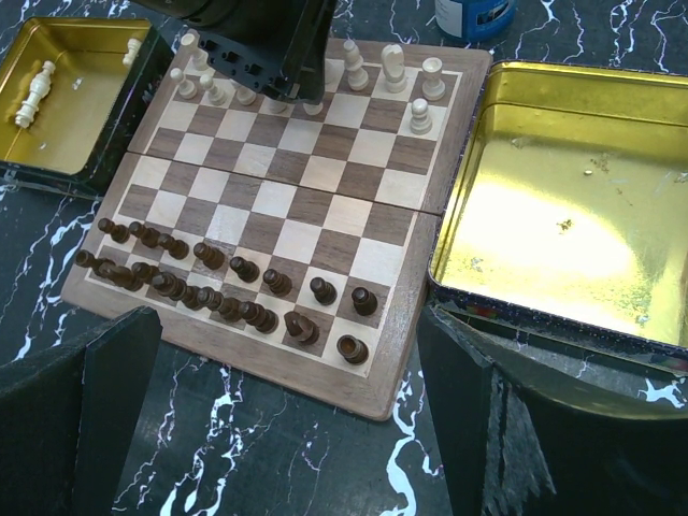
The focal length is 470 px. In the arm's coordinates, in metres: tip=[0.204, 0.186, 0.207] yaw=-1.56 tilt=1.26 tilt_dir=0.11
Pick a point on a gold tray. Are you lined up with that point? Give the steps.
Gold tray: at (604, 225)
Where the gripper would land if it went straight down: (373, 381)
Gap right in the picture: about 0.159 m
Gap up in the picture: about 0.096 m
Picture right, in the arm's axes = (cos(yaw), sin(yaw)) = (cos(-1.56), sin(-1.56)) = (0.011, -1.000)
Picture up, in the arm's axes = (-sin(yaw), cos(yaw)) = (1.000, 0.011)
Move = gap right * picture right + gap up * picture up = 0.159 * (0.011, -1.000) + 0.096 * (1.000, 0.011) = (0.098, -0.158) m
New position = tip + move = (0.204, 0.186) + (0.098, -0.158) = (0.302, 0.028) m
Length of the move = sqrt(0.098^2 + (-0.158)^2) = 0.186 m
Lined up (within 0.02 m)? 0.186 >= 0.02, so no
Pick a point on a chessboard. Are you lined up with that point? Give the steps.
Chessboard: at (306, 194)
Where the gripper would land if it went straight down: (373, 381)
Gap right in the picture: about -0.041 m
Gap up in the picture: about 0.141 m
Picture right, in the arm's axes = (cos(yaw), sin(yaw)) = (cos(-1.56), sin(-1.56)) = (0.011, -1.000)
Picture up, in the arm's axes = (-sin(yaw), cos(yaw)) = (1.000, 0.011)
Move = gap right * picture right + gap up * picture up = -0.041 * (0.011, -1.000) + 0.141 * (1.000, 0.011) = (0.141, 0.043) m
New position = tip + move = (0.204, 0.186) + (0.141, 0.043) = (0.345, 0.229) m
Length of the move = sqrt(0.141^2 + 0.043^2) = 0.147 m
Lined up (within 0.02 m)? 0.147 >= 0.02, so no
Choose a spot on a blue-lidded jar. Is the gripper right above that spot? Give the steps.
Blue-lidded jar: at (471, 20)
Where the gripper would land if it went straight down: (373, 381)
Gap right in the picture: about 0.097 m
Gap up in the picture: about 0.274 m
Picture right, in the arm's axes = (cos(yaw), sin(yaw)) = (cos(-1.56), sin(-1.56)) = (0.011, -1.000)
Picture up, in the arm's axes = (-sin(yaw), cos(yaw)) = (1.000, 0.011)
Move = gap right * picture right + gap up * picture up = 0.097 * (0.011, -1.000) + 0.274 * (1.000, 0.011) = (0.275, -0.094) m
New position = tip + move = (0.204, 0.186) + (0.275, -0.094) = (0.479, 0.092) m
Length of the move = sqrt(0.275^2 + (-0.094)^2) = 0.291 m
Lined up (within 0.02 m)? 0.291 >= 0.02, so no
